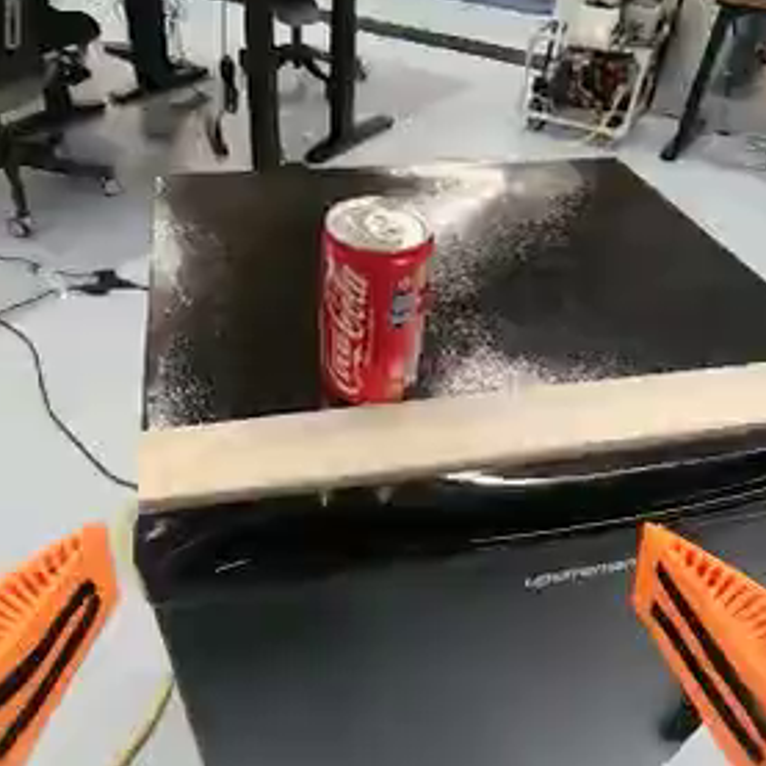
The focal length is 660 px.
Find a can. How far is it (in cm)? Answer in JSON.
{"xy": [374, 302], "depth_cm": 36.0}
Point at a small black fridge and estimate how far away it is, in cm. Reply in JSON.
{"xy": [405, 734], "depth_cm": 48.7}
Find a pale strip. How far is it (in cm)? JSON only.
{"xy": [504, 432], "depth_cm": 38.0}
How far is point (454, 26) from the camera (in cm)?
424.0
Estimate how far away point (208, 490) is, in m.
0.340
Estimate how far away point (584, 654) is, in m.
0.463
